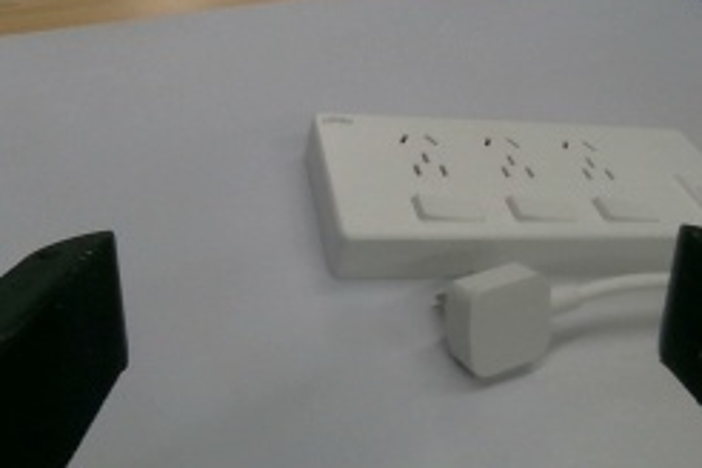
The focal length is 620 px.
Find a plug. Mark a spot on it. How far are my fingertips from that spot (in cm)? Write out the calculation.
Where the fingertips would meet: at (381, 261), depth ≈ 11.4 cm
Plug: at (497, 301), depth ≈ 22.0 cm
Ahead = object depth − fingertip depth = 22.0 − 11.4 = 10.6 cm
Right of the fingertips ≈ 5.0 cm
Down from the fingertips ≈ 2.1 cm
Total distance = √(ahead² + right² + down²) = √(10.6² + 5.0² + 2.1²) = 11.9 cm
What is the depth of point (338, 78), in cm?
38.0
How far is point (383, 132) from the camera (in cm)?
29.9
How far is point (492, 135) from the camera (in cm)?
31.3
